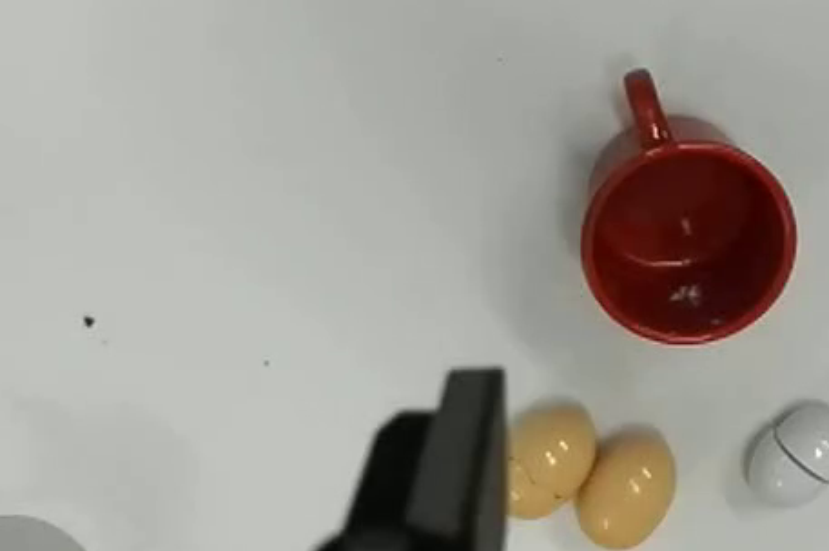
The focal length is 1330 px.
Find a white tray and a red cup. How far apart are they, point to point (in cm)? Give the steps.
White tray: pixel (185, 93), depth ≈ 62.3 cm
Red cup: pixel (686, 243), depth ≈ 63.6 cm
Difference across the image ≈ 24.5 cm
Depth difference = 63.6 − 62.3 = 1.3 cm
Total distance = √(difference across the image² + depth difference²) = √(24.5² + 1.3²) = 24.5 cm
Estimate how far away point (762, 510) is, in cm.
69.6
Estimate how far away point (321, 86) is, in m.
0.62
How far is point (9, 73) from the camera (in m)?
0.62
